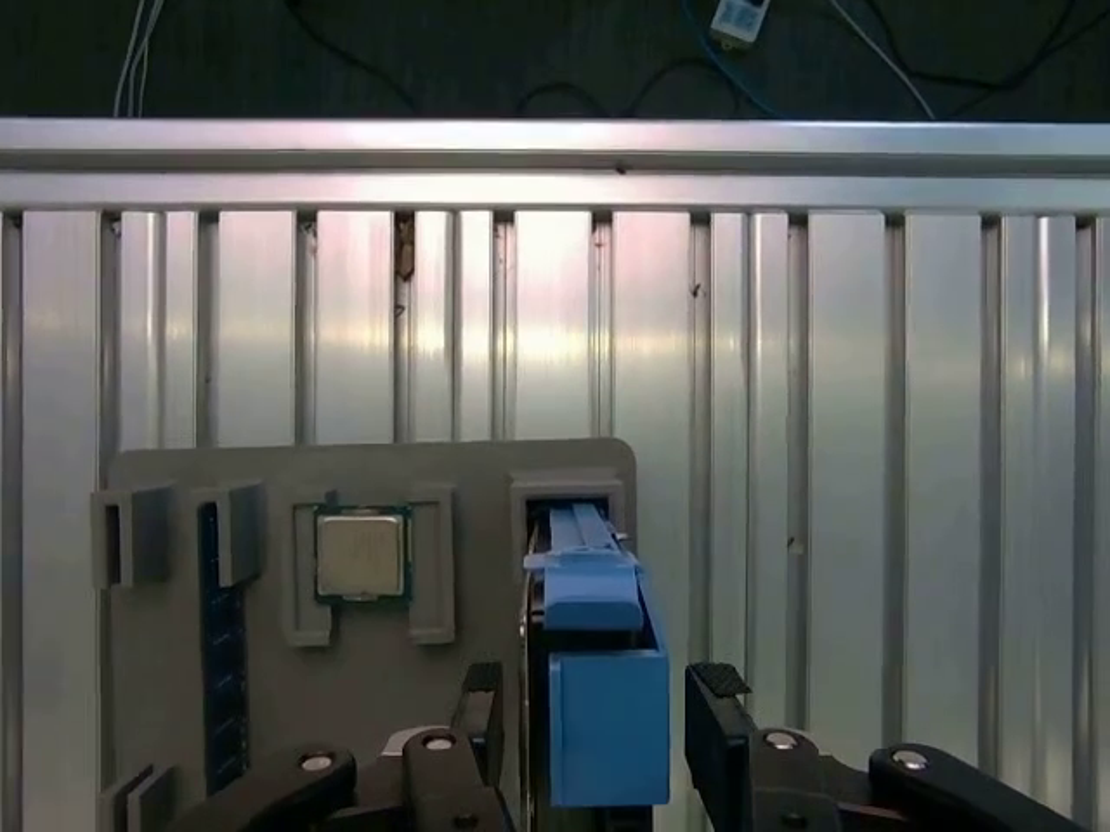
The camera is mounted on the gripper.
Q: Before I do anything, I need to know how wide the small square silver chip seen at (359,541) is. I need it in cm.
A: Something like 3.2 cm.
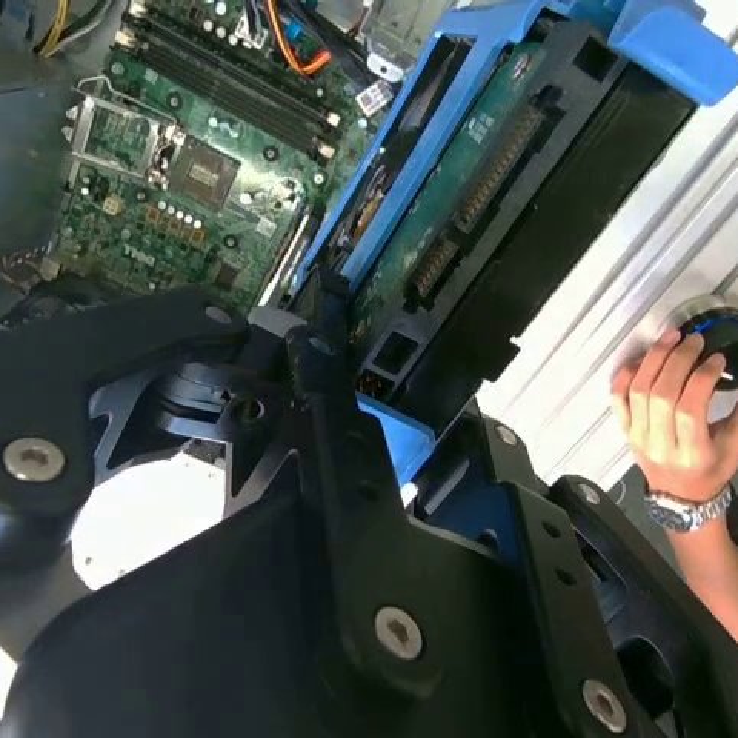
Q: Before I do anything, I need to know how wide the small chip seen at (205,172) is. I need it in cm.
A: Something like 4.3 cm.
